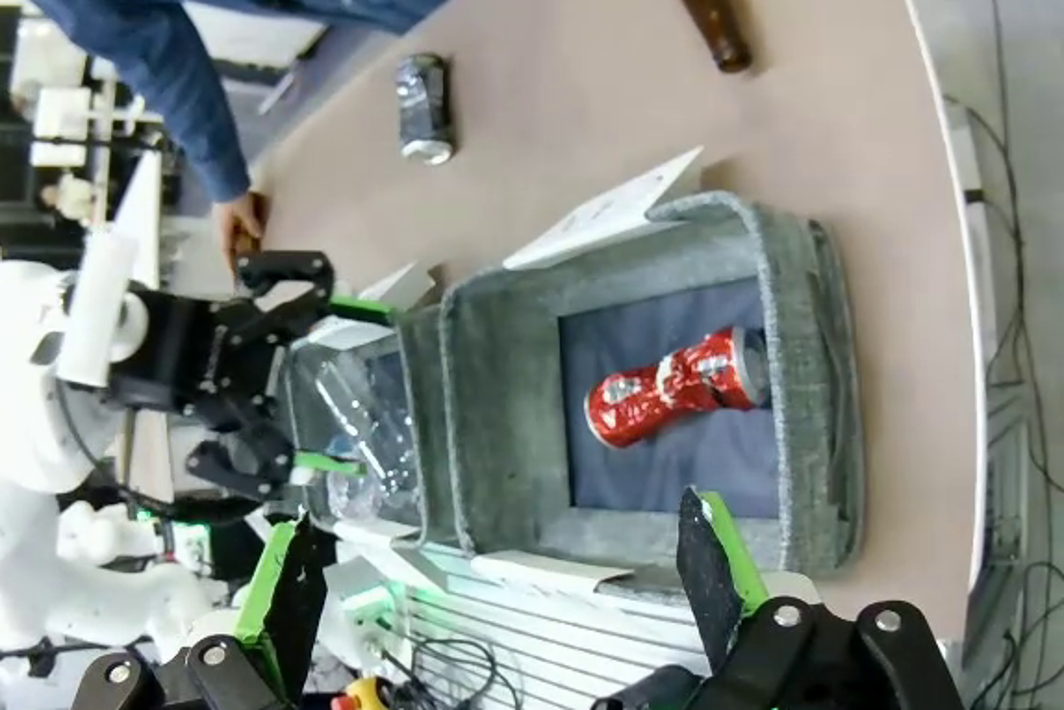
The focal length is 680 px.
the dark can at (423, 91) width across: 52 mm
